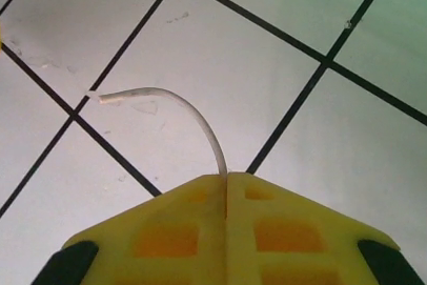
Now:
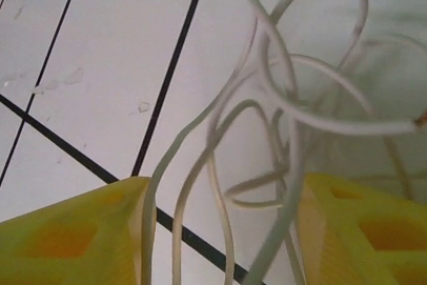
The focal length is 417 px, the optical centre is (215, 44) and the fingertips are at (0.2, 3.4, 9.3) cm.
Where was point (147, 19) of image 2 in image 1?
[241, 96]
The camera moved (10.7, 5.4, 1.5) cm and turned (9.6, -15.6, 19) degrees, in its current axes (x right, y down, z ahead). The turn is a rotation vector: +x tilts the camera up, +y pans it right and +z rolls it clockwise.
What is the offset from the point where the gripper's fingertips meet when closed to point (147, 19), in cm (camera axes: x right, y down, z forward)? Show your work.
In image 1: (241, 96)
Lens distortion: small
With the camera's turn undone = (241, 96) rotated by (-9.6, 15.6, -19) degrees = (391, 141)
Shift in x = 391 - 147 = 244 px
Pixels from centre = 391 - 215 = 176 px
Depth = (focal length × move right - pixels from centre × move ahead) / shift = (417 × 10.7 - 176 × 1.5) / 244 = (4461.9 - 264) / 244 = 4197.9 / 244 = 17.2 cm
Right of the camera = (x - centre x) × depth / focal length = (147 - 215) × 17.2 / 417 = -2.8 cm
Down from the camera = (y - centre y) × depth / focal length = (19 - 44) × 17.2 / 417 = -1.0 cm
From the fingertips = (right, down, depth) - fingertips = (-2.8, -1.0, 17.2) - (0.2, 3.4, 9.3) = (-3.0, -4.4, 7.9) cm
Between the fingers? no
